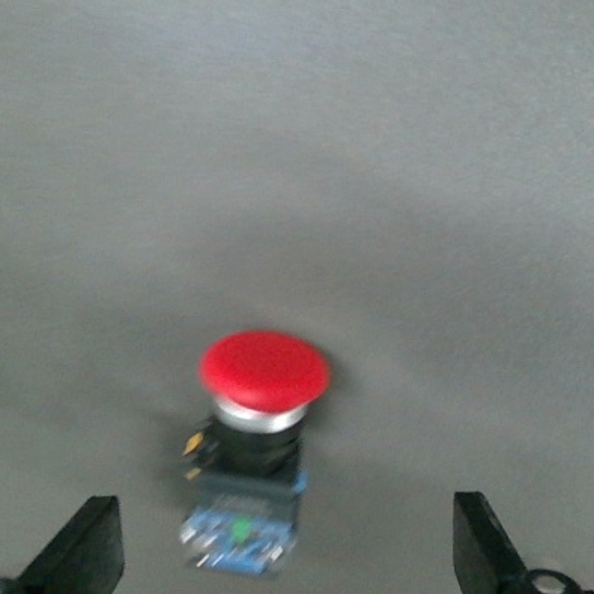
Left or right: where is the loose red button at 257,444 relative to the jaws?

Left.

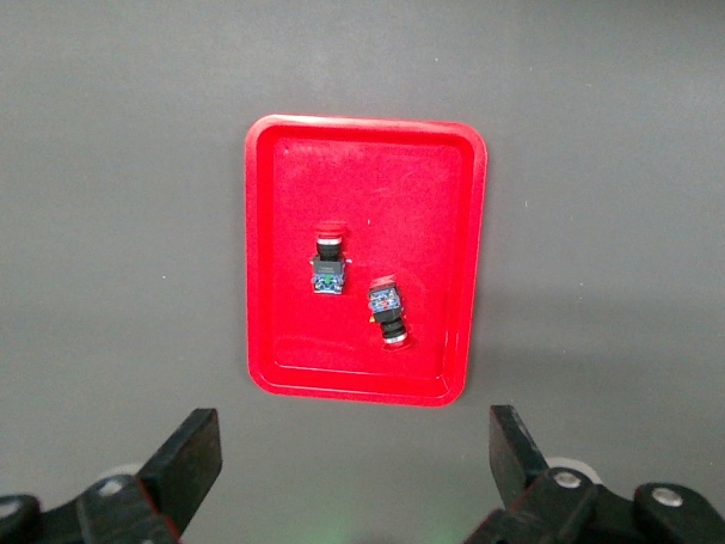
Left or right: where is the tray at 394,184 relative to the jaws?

Right.

